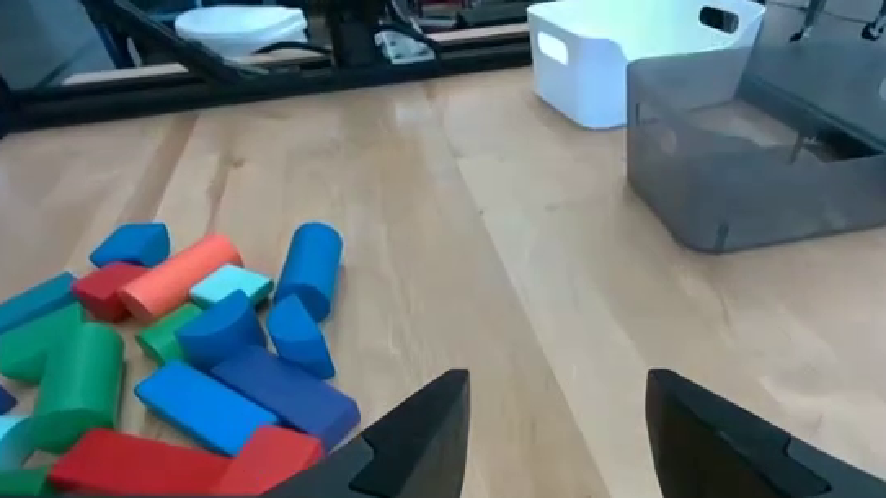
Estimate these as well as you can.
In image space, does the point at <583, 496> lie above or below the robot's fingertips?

In the picture, the point at <583, 496> is below the robot's fingertips.

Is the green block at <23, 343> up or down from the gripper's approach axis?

Shift down.

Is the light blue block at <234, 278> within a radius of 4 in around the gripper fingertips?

no

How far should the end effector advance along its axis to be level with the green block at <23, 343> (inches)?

Roughly 5.8 in ahead of the tips.

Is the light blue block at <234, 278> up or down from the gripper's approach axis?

Shift down.

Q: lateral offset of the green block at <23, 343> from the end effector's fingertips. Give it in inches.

Close to 10.2 in left.

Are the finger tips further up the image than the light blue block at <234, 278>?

No.

